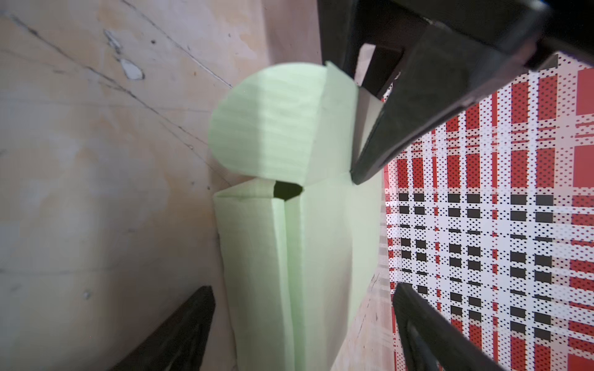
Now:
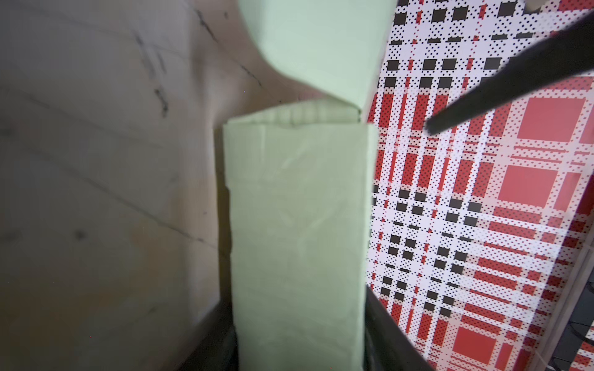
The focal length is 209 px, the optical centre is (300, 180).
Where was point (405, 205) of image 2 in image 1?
[457, 209]
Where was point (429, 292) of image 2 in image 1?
[512, 309]
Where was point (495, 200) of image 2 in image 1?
[570, 188]
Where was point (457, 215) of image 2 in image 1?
[524, 212]
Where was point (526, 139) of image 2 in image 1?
[589, 114]
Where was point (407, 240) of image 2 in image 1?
[470, 248]
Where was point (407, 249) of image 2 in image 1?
[472, 258]
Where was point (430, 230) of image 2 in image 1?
[494, 233]
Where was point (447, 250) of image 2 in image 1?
[523, 255]
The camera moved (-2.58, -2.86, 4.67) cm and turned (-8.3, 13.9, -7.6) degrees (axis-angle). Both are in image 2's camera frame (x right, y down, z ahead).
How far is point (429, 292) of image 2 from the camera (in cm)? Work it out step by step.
Match in image 1: (512, 309)
Lens distortion: small, but non-square pixels can throw off triangulation
Estimated depth ≈ 50.3 cm
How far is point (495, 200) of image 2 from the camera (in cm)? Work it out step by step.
Match in image 1: (570, 188)
Lens distortion: small
With the camera's turn undone = (570, 188) rotated by (8.3, -13.9, 7.6) degrees = (464, 184)
Parallax in x = 464 − 495 = -31 px
Pixels from centre = 464 − 300 = 164 px
Depth = (focal length × move right − pixels from centre × move ahead) / parallax = (209 × (-2.58) − 164 × 4.67) / (-31) = (-539.22 − 765.88) / (-31) = -1305.1 / (-31) = 42.1 cm
